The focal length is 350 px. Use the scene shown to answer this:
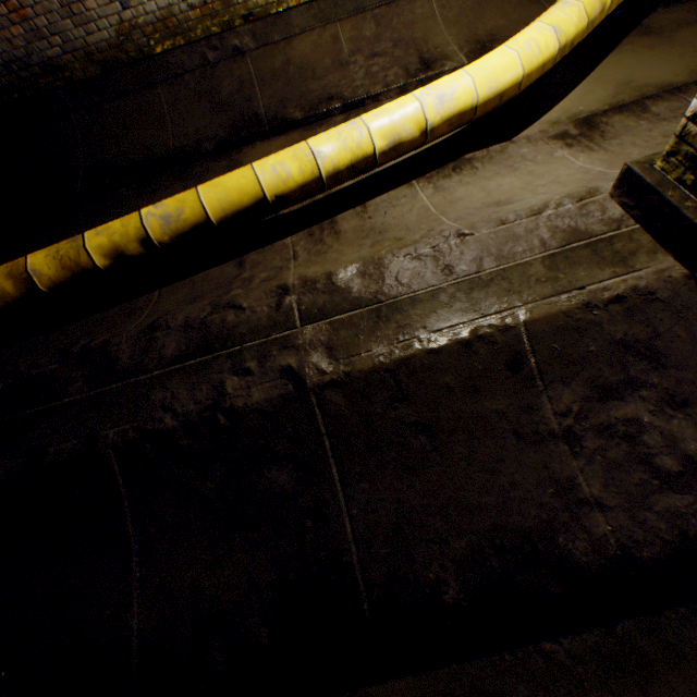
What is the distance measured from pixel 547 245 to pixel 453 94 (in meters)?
1.65

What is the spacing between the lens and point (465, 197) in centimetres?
295

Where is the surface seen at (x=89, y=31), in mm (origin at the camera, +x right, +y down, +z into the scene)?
(-3169, -3889, 4270)

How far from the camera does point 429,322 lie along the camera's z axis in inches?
82.0

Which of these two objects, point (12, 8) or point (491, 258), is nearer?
point (491, 258)

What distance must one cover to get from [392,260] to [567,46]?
9.49ft

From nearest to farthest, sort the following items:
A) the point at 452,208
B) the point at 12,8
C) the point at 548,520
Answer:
the point at 548,520 → the point at 452,208 → the point at 12,8

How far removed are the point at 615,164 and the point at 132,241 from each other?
382cm

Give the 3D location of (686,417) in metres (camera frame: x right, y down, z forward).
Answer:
(1.80, 0.37, 1.85)

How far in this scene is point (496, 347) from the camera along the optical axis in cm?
198

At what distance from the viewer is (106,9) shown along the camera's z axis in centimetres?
415

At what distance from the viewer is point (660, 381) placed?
1910mm

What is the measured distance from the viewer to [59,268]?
2.75 meters

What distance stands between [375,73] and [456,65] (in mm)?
990

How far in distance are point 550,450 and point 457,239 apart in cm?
142

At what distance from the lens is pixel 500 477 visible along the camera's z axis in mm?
1882

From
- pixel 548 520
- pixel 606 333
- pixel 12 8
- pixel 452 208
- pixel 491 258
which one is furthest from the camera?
pixel 12 8

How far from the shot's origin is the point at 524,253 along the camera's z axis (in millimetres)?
2205

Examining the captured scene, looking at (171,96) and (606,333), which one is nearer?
(606,333)

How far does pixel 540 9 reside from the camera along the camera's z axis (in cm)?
436

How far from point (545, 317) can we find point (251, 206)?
232 cm

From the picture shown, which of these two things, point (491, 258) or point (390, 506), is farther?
point (491, 258)

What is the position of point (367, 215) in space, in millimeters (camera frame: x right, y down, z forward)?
(171, -1197, 3127)
